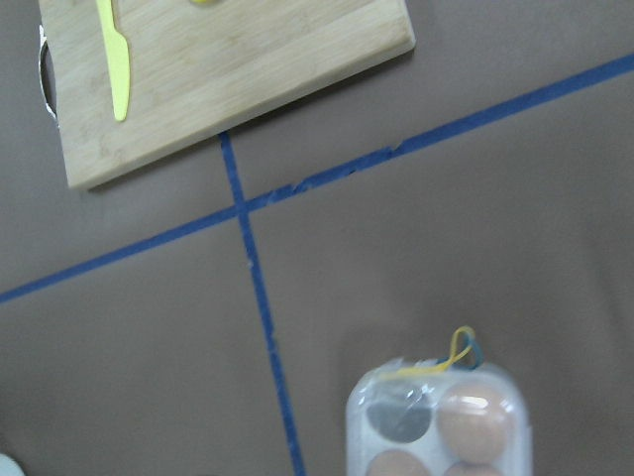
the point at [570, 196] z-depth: 284 millimeters
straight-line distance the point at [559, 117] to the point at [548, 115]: 6 millimeters
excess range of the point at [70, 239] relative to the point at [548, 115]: 156 millimeters
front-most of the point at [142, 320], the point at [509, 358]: the point at [509, 358]
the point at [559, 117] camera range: 287 millimeters
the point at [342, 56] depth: 327 millimeters
